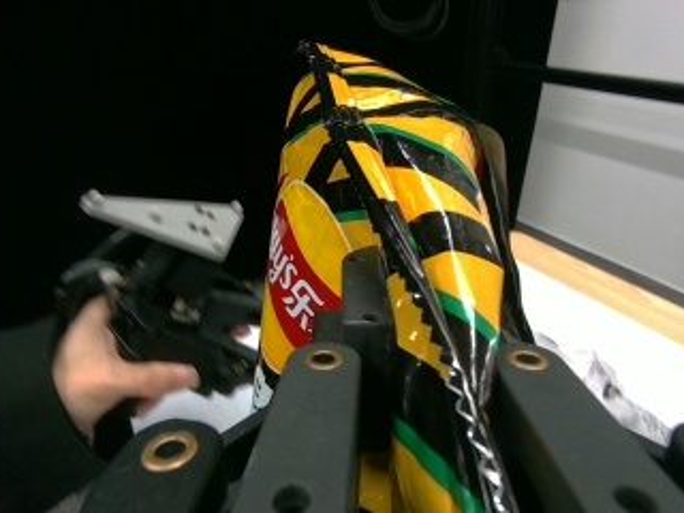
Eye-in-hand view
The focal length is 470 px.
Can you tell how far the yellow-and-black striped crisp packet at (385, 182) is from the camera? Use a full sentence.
Measured from the camera, the yellow-and-black striped crisp packet at (385, 182) is 9.2 cm away.
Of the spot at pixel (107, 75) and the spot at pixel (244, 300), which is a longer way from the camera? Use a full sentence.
In terms of distance to the camera, between the spot at pixel (107, 75) and the spot at pixel (244, 300) the larger belongs to the spot at pixel (107, 75).
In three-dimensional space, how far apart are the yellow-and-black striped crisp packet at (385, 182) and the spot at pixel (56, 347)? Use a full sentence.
The distance separating the yellow-and-black striped crisp packet at (385, 182) and the spot at pixel (56, 347) is roughly 26.1 cm.
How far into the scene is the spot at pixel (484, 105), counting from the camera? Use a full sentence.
The distance from the camera to the spot at pixel (484, 105) is 140.9 cm.
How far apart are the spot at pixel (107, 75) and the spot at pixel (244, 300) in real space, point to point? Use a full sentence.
The actual distance between the spot at pixel (107, 75) and the spot at pixel (244, 300) is close to 92.4 cm.
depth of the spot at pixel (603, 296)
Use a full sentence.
The spot at pixel (603, 296) appears at a camera distance of 51.1 cm.
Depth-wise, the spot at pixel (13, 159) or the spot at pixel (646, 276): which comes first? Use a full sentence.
Of the spot at pixel (646, 276) and the spot at pixel (13, 159), the one nearer the lens is the spot at pixel (13, 159).
